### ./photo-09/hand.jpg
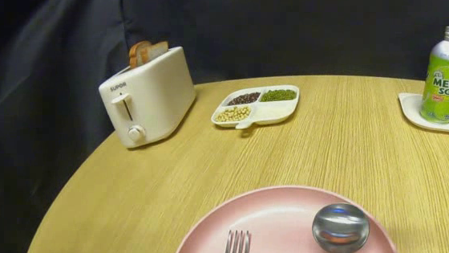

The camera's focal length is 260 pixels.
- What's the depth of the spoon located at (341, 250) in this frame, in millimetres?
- Approx. 152 mm
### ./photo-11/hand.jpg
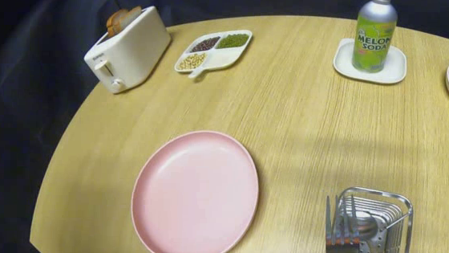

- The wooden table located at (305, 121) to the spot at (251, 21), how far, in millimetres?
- Approx. 418 mm
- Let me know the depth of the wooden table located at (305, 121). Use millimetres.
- Approx. 391 mm
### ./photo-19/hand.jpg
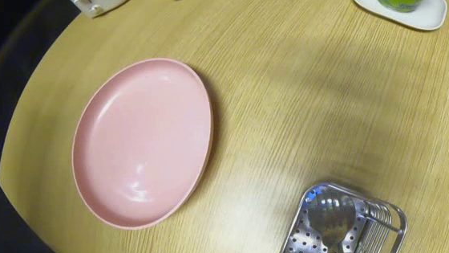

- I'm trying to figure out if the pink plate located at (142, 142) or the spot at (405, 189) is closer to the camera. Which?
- The spot at (405, 189)
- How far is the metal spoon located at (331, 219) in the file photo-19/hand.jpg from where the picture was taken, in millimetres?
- Approx. 208 mm
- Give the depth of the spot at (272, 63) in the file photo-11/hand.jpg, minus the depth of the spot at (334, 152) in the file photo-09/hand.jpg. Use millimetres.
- 179 mm
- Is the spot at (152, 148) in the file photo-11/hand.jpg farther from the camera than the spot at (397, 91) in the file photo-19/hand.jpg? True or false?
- True
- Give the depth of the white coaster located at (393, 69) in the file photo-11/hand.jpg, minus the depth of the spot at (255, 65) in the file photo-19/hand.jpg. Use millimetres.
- 104 mm
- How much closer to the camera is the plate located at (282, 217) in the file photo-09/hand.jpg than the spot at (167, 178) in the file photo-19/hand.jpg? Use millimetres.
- 42 mm
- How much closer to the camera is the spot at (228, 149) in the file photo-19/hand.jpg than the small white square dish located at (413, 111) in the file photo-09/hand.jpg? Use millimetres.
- 92 mm
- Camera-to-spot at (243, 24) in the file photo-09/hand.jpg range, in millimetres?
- Approx. 730 mm
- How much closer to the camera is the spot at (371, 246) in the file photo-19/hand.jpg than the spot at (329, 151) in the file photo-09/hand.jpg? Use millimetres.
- 131 mm
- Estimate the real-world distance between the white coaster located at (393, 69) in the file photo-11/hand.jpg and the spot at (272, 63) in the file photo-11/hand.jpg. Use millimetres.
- Approx. 230 mm
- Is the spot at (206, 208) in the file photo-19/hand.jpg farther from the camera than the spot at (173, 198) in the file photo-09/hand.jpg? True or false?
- False
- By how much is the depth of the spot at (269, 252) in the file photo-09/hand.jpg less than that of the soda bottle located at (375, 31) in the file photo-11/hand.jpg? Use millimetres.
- 123 mm
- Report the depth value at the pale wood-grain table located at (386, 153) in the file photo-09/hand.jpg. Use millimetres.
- Approx. 297 mm
